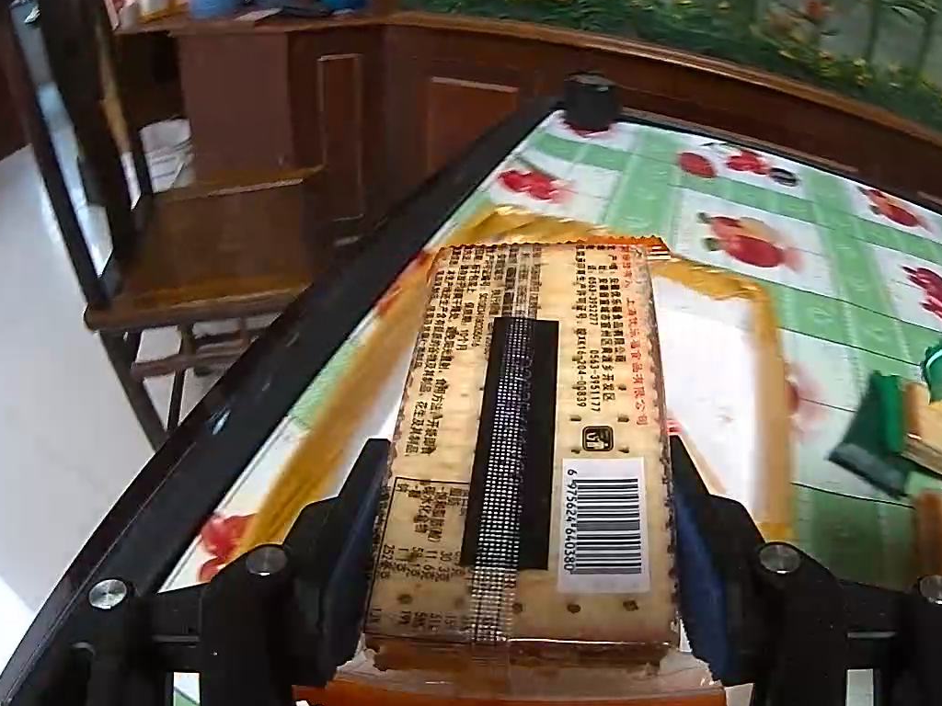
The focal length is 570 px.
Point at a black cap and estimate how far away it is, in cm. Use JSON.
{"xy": [591, 100], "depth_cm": 59.9}
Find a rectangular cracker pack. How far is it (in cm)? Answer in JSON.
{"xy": [527, 427], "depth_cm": 10.8}
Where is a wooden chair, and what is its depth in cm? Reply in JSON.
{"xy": [201, 252], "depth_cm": 82.2}
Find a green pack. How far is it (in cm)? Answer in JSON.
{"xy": [881, 436], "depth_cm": 27.1}
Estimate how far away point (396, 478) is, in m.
0.10
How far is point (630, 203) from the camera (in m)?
0.48
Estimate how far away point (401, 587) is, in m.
0.09
